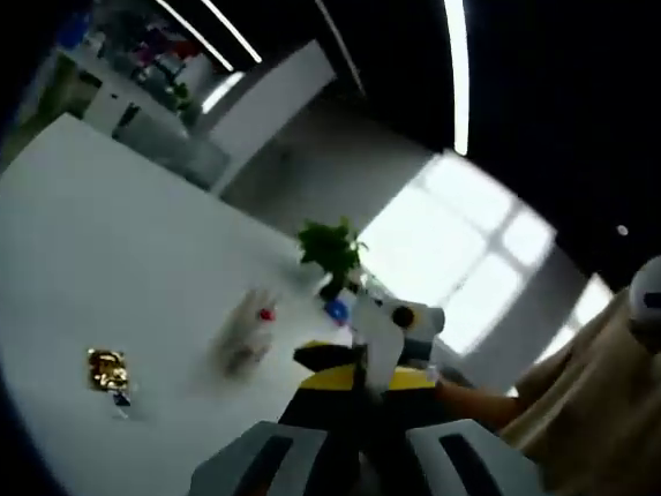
depth at the potted green plant near (333, 253)	1.1 m.
the spot at (316, 155) observed depth	3.1 m.
the red cap near (268, 315) z-depth	0.4 m.
farther from camera (the spot at (398, 222) vs the spot at (230, 282))	The spot at (398, 222).
which farther the spot at (345, 178) or the spot at (494, 225)	The spot at (345, 178).
